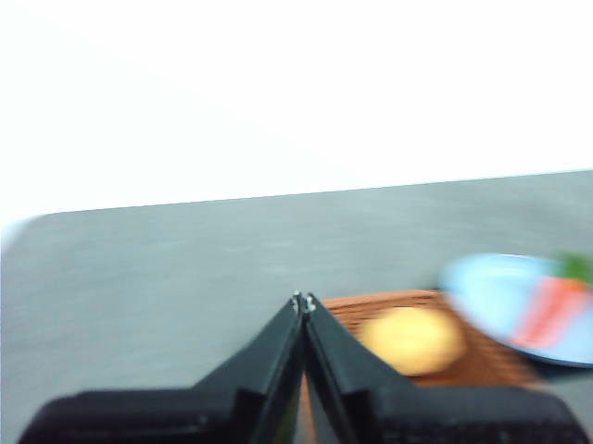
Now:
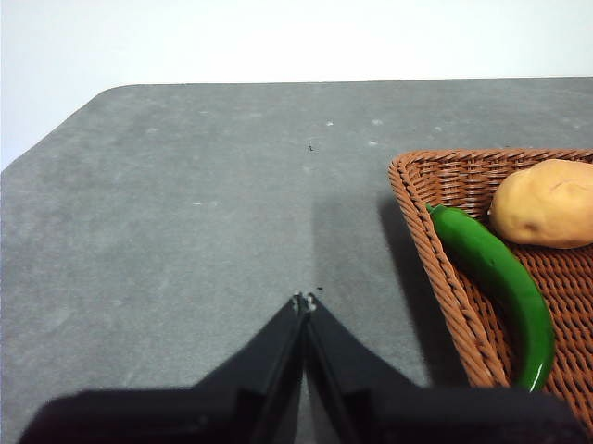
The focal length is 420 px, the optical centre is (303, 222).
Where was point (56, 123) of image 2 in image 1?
out of view
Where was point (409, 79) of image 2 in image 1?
[297, 194]
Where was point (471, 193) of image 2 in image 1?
hidden
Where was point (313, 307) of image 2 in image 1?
on the gripper
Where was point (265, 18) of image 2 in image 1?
[166, 156]
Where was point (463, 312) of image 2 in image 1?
out of view
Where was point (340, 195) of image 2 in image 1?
[241, 335]
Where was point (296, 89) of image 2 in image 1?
[199, 211]
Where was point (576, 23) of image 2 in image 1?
[421, 144]
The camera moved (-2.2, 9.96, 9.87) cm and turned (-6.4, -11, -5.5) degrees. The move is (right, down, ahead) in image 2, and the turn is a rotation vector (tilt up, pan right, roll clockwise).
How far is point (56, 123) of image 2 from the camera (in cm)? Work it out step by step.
In image 1: out of view, so can't triangulate
Depth by eye ≈ 73.1 cm
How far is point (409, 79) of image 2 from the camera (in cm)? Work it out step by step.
In image 1: (297, 194)
Lens distortion: small
Corrected for the turn = (297, 194) rotated by (6.4, 11, 5.5) degrees = (384, 149)
Disparity in y = 149 − 79 = 70 px
Pixels from centre = 149 − 222 = -73 px
Depth = (focal length × move down − pixels from centre × move ahead) / disparity = (420 × 9.96 − (-73) × 9.87) / 70 = (4183.2 − (-720.51)) / 70 = 4903.71 / 70 = 70.1 cm
